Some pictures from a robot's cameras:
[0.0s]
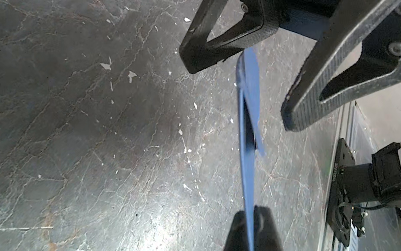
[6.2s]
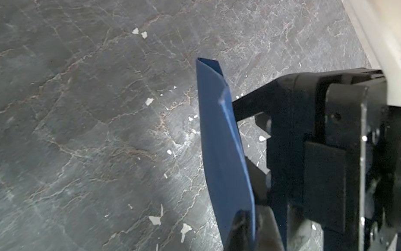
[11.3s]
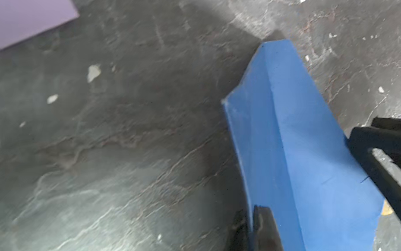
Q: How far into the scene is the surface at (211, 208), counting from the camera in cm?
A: 16.1
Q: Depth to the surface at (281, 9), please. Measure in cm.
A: 17.1
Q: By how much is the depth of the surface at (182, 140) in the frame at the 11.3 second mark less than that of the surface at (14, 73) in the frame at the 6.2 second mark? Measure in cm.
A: 3.4
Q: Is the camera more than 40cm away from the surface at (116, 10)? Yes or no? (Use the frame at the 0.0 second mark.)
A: No
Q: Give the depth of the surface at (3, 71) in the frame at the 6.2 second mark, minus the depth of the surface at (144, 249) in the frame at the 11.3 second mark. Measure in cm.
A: 3.4
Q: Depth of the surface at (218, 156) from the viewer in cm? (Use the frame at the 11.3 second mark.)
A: 16.0
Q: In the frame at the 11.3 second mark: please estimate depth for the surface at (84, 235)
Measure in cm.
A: 13.4
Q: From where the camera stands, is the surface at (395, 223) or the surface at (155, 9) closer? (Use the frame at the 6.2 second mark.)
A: surface at (395, 223)
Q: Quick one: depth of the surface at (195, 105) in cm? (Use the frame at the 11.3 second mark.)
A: 15.0
